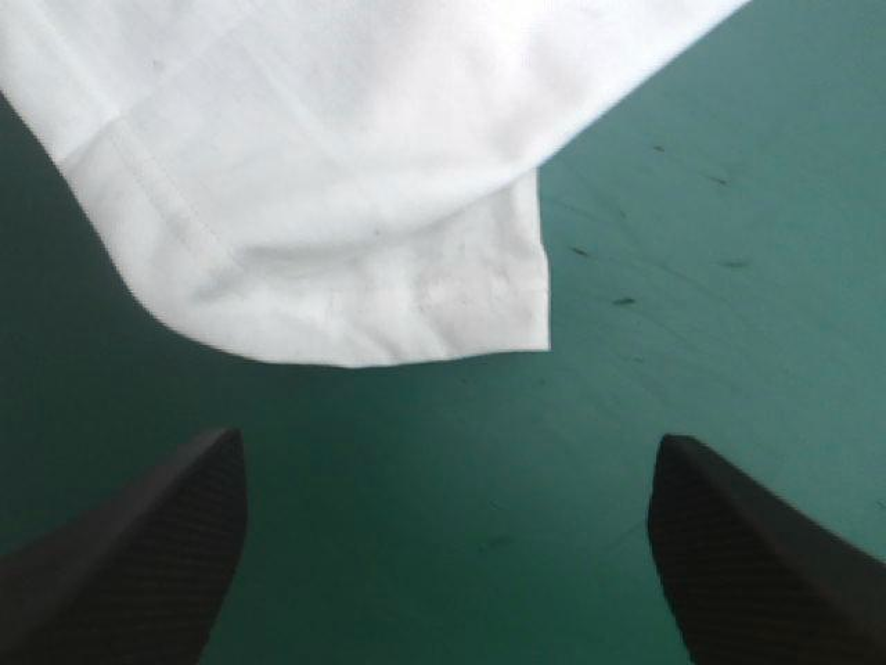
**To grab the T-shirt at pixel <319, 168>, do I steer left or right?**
left

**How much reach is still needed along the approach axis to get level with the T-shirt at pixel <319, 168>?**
roughly 67 millimetres

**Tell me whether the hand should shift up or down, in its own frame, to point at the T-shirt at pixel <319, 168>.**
up

